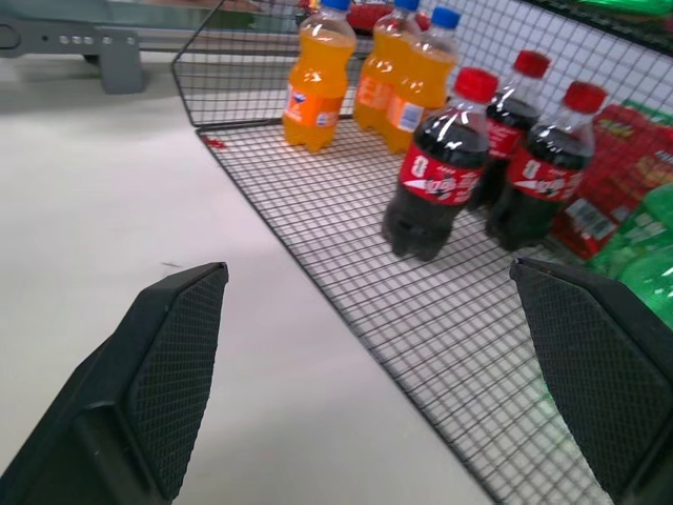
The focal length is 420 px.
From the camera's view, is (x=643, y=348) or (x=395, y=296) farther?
(x=395, y=296)

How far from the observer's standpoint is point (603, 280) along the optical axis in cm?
7.7

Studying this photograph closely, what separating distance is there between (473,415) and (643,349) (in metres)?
0.227

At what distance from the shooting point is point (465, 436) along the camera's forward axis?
25.4 cm

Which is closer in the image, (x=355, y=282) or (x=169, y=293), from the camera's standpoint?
(x=169, y=293)

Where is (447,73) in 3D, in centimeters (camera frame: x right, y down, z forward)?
(12.5, -19.9, 45.7)

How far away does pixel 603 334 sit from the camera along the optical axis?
0.069 m

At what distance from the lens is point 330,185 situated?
428 millimetres

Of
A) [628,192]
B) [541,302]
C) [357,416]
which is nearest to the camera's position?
[541,302]

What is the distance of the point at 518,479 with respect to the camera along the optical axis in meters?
0.241

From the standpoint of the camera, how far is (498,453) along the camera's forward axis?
0.823 feet

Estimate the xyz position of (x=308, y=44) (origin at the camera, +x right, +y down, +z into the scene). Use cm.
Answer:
(-2.5, -20.3, 40.2)

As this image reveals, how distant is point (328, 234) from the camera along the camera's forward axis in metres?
0.369

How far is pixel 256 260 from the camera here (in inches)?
12.72

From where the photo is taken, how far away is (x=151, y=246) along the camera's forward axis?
0.307 metres

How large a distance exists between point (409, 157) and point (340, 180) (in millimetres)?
126

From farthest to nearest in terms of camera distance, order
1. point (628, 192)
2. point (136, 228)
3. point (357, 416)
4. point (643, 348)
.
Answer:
point (628, 192) > point (136, 228) > point (357, 416) > point (643, 348)

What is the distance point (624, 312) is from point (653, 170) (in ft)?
1.510

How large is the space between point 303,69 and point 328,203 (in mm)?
139

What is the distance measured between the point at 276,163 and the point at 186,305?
37.4 centimetres

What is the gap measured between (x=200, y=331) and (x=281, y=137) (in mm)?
425

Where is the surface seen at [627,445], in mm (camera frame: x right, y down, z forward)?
(46, 30, 65)

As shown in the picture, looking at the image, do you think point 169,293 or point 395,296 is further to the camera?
point 395,296
